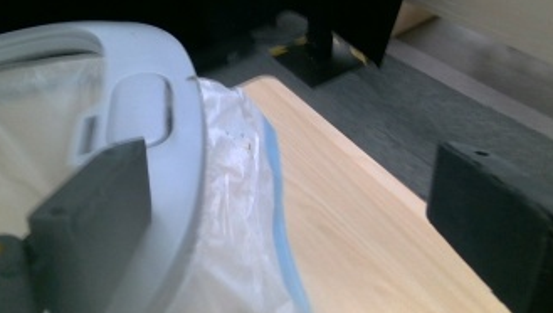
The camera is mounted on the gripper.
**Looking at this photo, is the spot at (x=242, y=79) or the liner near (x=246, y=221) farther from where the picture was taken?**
The spot at (x=242, y=79).

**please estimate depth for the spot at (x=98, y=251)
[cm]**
About 7.0 centimeters.

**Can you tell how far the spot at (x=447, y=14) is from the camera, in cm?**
About 149.5 centimeters.

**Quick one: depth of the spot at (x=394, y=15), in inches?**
About 48.8 inches.

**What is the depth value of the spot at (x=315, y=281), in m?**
About 0.363 meters.

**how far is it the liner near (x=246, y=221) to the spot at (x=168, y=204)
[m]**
About 0.066 meters.

